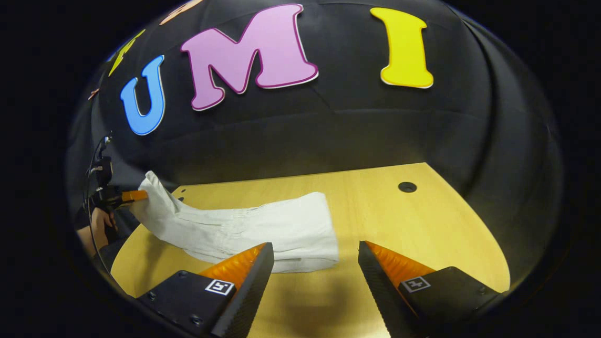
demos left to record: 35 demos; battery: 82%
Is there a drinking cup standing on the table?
No, there is no drinking cup on the table.
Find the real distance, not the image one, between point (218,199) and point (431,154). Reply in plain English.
Around 0.779m.
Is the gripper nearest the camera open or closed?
The gripper is open, with a clear gap between its two fingers.
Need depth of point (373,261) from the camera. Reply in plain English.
0.097m or so.
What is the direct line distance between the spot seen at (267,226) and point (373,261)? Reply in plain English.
Roughly 0.321m in a straight line.
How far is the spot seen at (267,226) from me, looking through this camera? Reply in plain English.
Looks like 0.378m.
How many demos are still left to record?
There are 35 demos left to record.
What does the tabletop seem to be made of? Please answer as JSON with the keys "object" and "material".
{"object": "tabletop", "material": "wood or wood-look laminate"}
